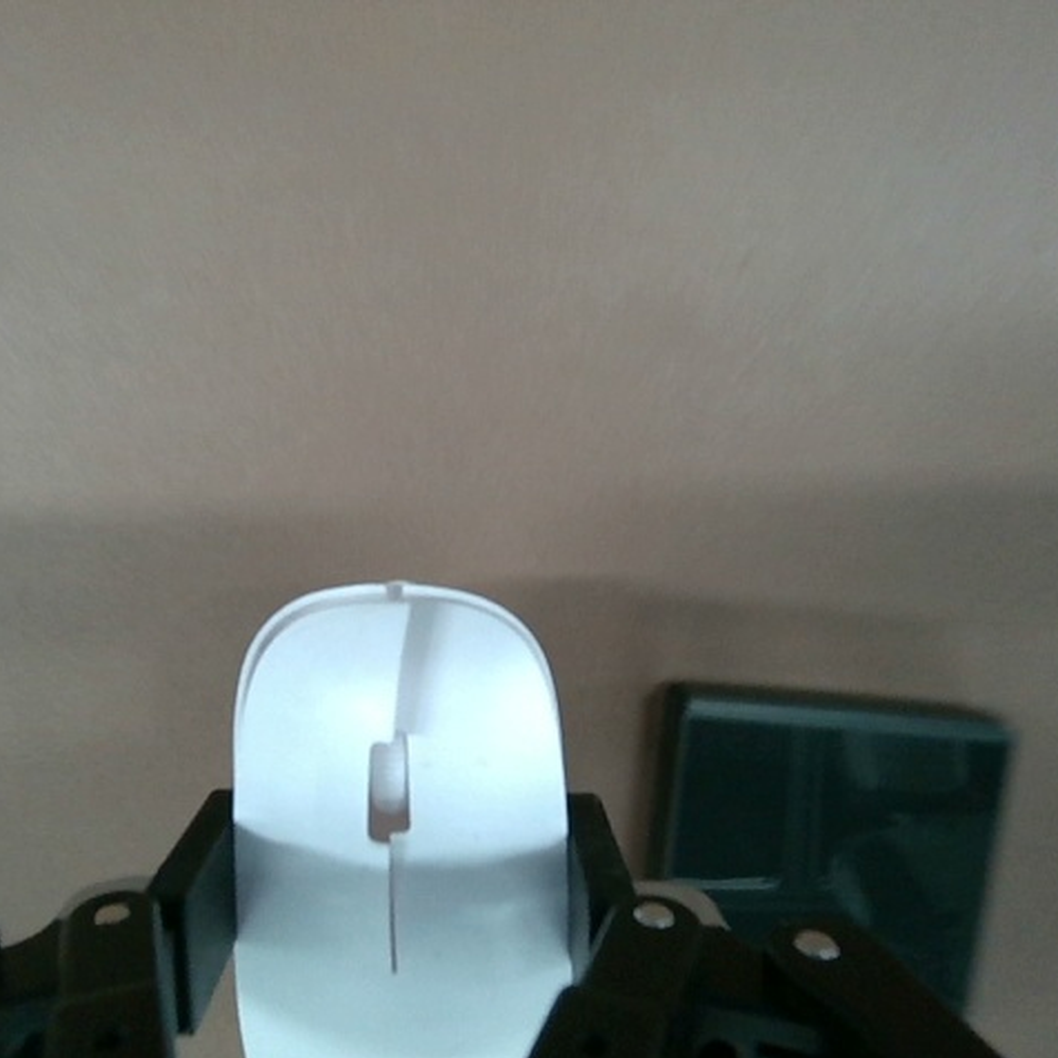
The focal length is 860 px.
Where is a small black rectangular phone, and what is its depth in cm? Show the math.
Position in the image: (830, 810)
Edge pixels: (655, 807), (992, 866)
Span in the image = sqrt((992 - 655)^2 + (866 - 807)^2) = 342 px
True span: about 7.2 cm
Distance = focal length * true span / span in the image = 860 * 7.2 / 342 = 18.1 cm
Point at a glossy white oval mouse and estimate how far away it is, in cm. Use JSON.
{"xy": [398, 836], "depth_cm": 13.5}
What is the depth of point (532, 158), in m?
0.185
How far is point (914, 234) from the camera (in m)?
0.185
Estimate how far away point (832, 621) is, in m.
0.194
